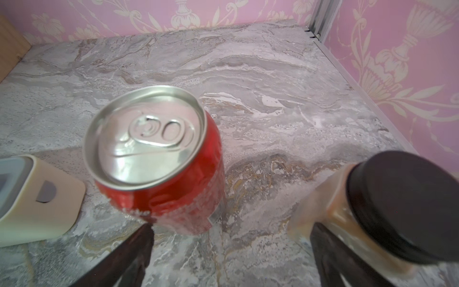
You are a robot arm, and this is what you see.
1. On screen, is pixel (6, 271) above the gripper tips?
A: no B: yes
A: no
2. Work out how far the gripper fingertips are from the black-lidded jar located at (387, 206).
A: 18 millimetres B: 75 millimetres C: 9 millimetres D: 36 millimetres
B: 75 millimetres
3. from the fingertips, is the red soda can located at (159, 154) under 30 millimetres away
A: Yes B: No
B: No
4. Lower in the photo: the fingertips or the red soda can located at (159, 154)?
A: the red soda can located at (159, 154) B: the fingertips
B: the fingertips
